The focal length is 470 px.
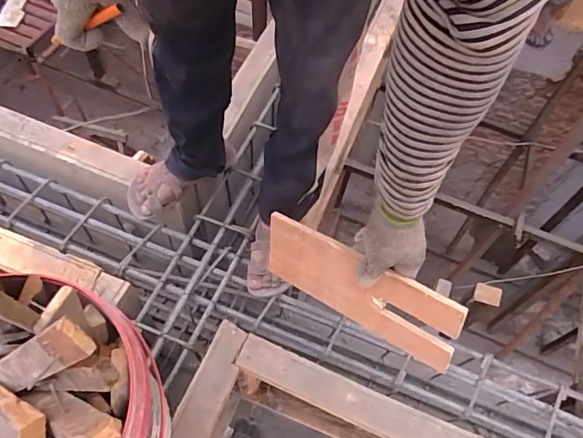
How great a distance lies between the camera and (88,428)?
0.400 meters

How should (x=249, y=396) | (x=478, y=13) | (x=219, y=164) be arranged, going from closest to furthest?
(x=478, y=13), (x=219, y=164), (x=249, y=396)

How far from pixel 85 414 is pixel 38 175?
843mm

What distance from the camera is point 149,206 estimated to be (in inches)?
39.95

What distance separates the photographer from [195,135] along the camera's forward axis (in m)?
0.945

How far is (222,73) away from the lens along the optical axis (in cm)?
88.1

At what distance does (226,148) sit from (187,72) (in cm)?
28.6

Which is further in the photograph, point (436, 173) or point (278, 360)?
point (278, 360)

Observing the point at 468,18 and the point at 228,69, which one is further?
the point at 228,69

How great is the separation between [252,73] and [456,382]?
977mm

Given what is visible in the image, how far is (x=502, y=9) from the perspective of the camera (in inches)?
12.60

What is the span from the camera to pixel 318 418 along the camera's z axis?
3.872 feet

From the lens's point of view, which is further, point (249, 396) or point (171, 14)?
point (249, 396)

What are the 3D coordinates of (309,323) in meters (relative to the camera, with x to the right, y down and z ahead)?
(0.052, 0.296, 1.325)

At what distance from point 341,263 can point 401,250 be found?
0.119m

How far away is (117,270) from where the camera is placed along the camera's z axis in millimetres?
1009

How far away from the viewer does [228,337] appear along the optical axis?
91.0 cm

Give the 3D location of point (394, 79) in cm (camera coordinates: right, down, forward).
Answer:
(9.3, -12.7, 42.8)

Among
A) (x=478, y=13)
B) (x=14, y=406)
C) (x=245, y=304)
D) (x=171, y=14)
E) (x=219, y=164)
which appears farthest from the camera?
(x=245, y=304)

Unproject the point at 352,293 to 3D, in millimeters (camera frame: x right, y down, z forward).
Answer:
(87, 106, 669)

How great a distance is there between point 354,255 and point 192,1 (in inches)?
17.21

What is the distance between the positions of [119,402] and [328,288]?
0.319 meters

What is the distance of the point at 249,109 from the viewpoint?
1225 millimetres
